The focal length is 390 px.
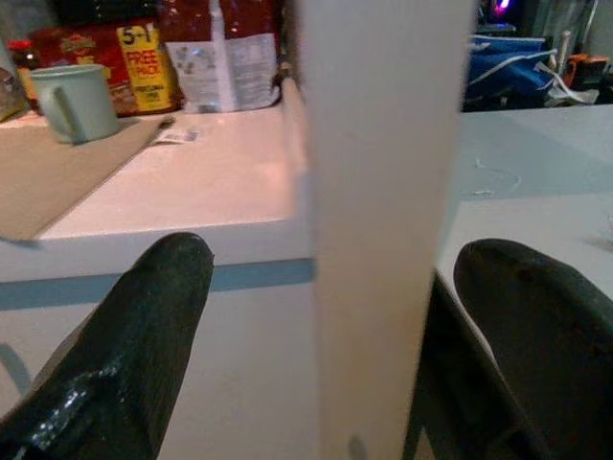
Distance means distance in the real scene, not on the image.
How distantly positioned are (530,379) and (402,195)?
169 millimetres

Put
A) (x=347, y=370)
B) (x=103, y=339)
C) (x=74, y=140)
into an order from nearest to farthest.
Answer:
(x=103, y=339) < (x=347, y=370) < (x=74, y=140)

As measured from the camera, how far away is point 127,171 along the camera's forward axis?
0.37 metres

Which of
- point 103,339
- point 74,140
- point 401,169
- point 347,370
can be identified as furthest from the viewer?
point 74,140

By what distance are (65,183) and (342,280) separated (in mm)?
265

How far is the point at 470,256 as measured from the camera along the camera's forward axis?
0.10 meters

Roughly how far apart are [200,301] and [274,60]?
1.649 ft

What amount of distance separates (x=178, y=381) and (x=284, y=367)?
270mm

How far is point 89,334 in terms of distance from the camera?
0.06 meters

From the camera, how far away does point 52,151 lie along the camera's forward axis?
0.43 metres

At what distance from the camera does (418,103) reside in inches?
8.03

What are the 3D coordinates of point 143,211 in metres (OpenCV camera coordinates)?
(-0.122, -0.011, 0.289)

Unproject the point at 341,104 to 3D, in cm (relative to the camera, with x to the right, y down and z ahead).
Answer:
(1.8, -6.4, 20.4)

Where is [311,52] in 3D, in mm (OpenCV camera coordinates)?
(3, -85, 189)

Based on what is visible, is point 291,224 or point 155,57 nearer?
point 291,224

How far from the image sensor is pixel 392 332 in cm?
31.6

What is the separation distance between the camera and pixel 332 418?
38.2 cm

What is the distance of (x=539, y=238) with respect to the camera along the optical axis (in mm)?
356

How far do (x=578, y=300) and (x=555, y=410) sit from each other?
0.02m

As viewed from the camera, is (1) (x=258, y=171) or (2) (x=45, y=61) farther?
(2) (x=45, y=61)

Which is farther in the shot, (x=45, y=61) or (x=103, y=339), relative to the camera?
(x=45, y=61)

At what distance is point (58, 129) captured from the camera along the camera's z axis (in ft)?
1.51

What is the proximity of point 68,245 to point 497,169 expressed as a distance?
481 millimetres
